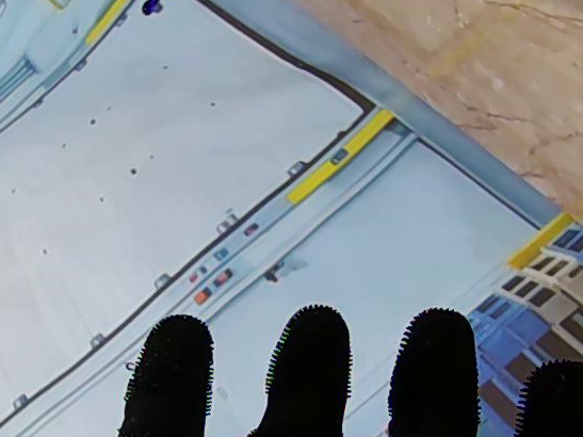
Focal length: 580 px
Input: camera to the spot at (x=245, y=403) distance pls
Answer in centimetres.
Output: 52.5 centimetres, roughly.
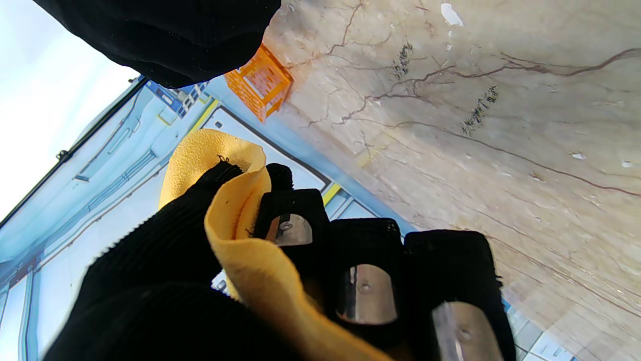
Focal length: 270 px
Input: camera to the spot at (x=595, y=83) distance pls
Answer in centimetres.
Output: 9.6 centimetres, roughly.
